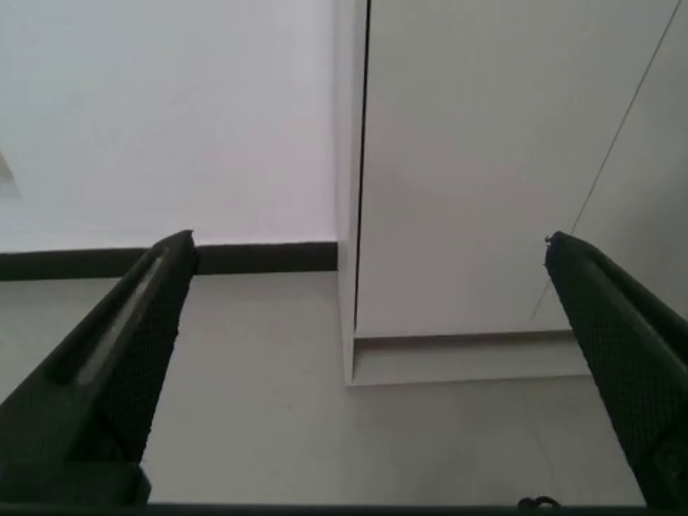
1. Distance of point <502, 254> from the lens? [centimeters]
Close to 39.4 cm.
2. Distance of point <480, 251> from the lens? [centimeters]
Close to 39.0 cm.
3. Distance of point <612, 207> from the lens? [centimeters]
Close to 36.7 cm.
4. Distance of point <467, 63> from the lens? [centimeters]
Close to 28.1 cm.
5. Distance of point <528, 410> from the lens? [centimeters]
Close to 52.1 cm.
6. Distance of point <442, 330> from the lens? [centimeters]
Close to 46.2 cm.
